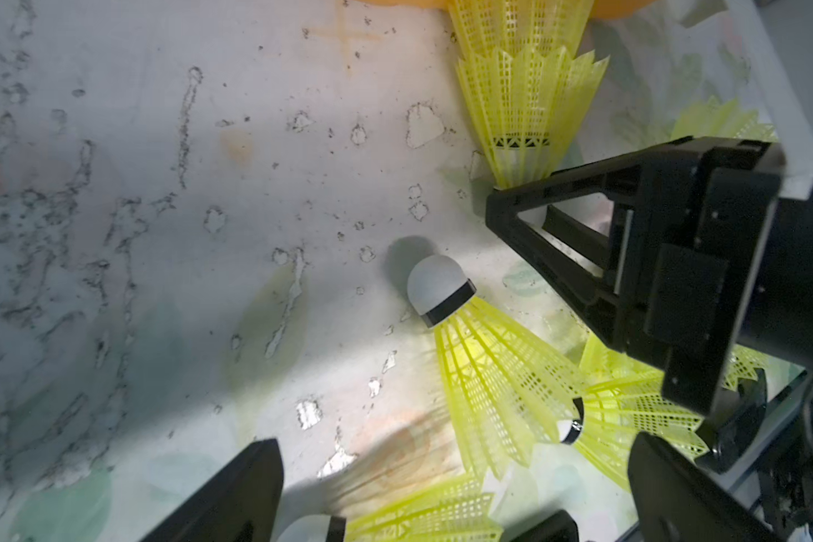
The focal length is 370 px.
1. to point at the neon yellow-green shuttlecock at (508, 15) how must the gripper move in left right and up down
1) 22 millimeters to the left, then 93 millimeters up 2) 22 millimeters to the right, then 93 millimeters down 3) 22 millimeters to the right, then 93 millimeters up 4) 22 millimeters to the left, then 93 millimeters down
3
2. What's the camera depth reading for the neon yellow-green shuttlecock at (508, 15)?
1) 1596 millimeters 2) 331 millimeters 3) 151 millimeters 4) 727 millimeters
3
